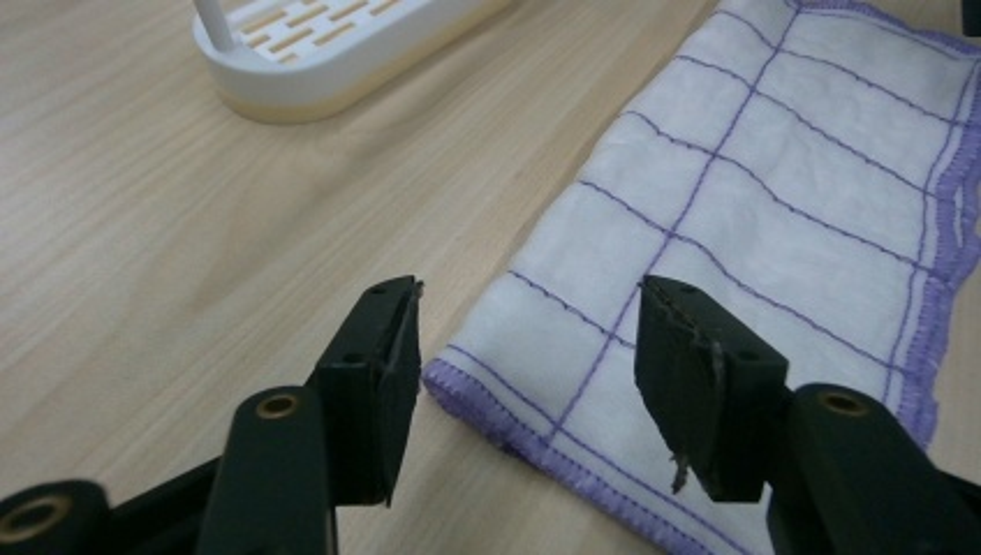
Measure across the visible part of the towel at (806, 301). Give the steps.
True span ≈ 13.7 cm
Edges: (599, 143), (930, 396)
Span in the image = √((930 − 599)² + (396 − 143)²) = 417 px
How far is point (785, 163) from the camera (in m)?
0.207
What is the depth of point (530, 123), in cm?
21.1
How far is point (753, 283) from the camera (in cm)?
17.6
